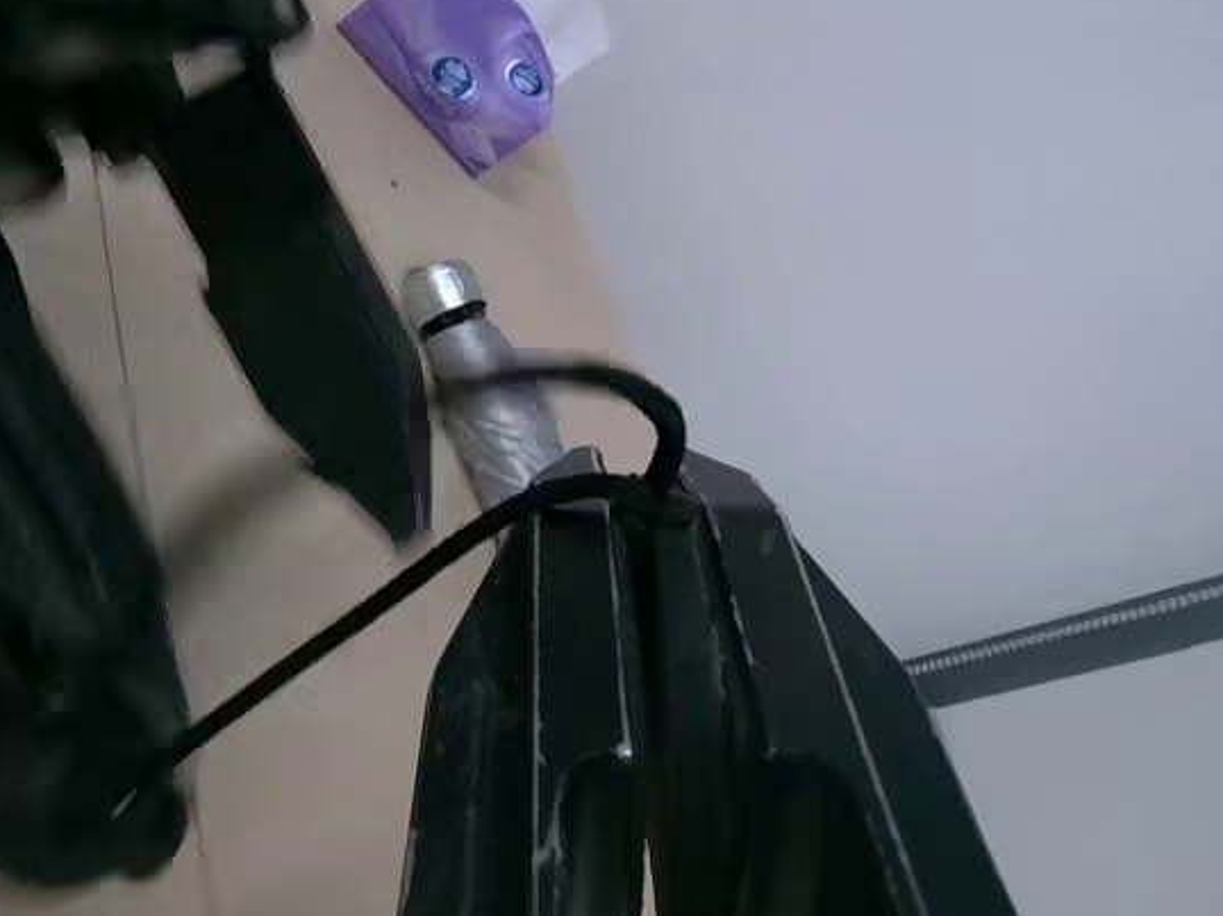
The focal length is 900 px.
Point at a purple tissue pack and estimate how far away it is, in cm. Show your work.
Location: (442, 32)
Edges: (408, 104), (518, 4)
Size in pixels = sqrt((518 - 408)^2 + (104 - 4)^2) = 149 px
Physical size: about 7.9 cm
Depth = focal length * physical size / size in pixels = 900 * 7.9 / 149 = 47.7 cm
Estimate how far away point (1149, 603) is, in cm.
64.1
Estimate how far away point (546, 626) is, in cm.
6.6
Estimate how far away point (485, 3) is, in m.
0.47
